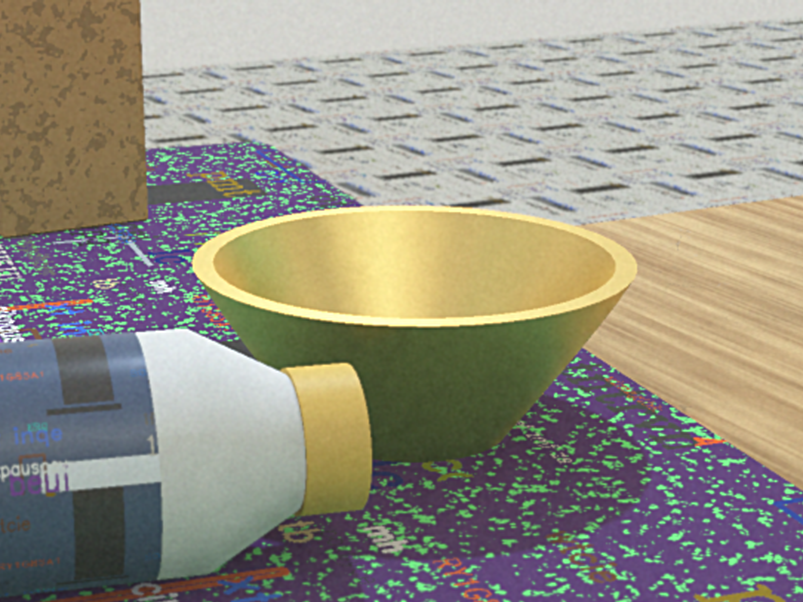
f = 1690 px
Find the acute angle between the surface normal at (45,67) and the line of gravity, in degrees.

90°

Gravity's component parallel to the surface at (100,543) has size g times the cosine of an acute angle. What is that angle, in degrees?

16°

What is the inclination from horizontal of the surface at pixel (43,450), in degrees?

63°

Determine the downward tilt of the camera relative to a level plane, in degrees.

17°

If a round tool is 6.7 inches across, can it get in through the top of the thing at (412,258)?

no

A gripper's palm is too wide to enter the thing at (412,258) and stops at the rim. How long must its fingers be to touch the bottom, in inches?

1.6 inches

